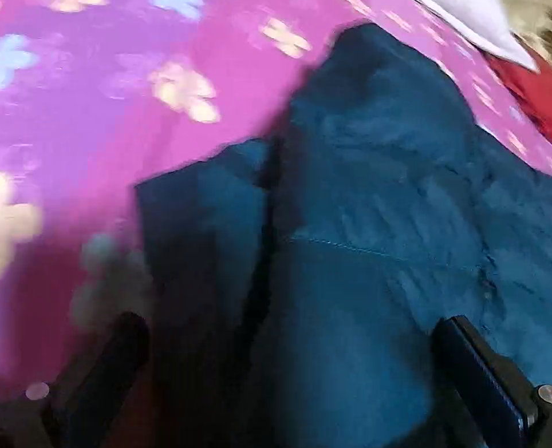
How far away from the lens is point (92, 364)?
7.6cm

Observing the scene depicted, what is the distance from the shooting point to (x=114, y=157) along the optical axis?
0.14 meters

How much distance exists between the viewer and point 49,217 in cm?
11.8

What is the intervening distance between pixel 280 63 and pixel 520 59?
590 millimetres

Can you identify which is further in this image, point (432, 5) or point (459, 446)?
point (432, 5)

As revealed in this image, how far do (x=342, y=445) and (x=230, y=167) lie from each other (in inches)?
3.94

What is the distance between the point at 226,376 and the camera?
96 millimetres

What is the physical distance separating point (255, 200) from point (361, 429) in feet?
0.26

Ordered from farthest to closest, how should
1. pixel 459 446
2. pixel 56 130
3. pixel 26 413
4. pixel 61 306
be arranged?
pixel 56 130 > pixel 61 306 > pixel 459 446 > pixel 26 413

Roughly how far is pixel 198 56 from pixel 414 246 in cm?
15.9

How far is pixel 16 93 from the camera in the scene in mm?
129

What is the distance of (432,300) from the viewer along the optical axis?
108mm

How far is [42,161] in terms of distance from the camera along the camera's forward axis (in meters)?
0.12

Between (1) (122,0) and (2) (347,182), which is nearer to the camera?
(2) (347,182)

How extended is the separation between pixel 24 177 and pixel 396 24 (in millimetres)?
412

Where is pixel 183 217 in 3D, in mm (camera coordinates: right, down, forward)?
(-32, -2, 120)

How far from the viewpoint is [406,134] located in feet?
0.48

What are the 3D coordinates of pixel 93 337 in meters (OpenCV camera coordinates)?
(-0.065, 0.040, 0.109)

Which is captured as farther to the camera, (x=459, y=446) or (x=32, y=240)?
(x=32, y=240)

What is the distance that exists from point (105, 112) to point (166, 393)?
12.4 cm

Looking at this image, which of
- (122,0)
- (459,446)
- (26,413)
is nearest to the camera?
(26,413)

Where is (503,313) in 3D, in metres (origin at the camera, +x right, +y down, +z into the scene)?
(0.092, 0.037, 0.119)

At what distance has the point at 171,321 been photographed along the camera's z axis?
11.0 centimetres
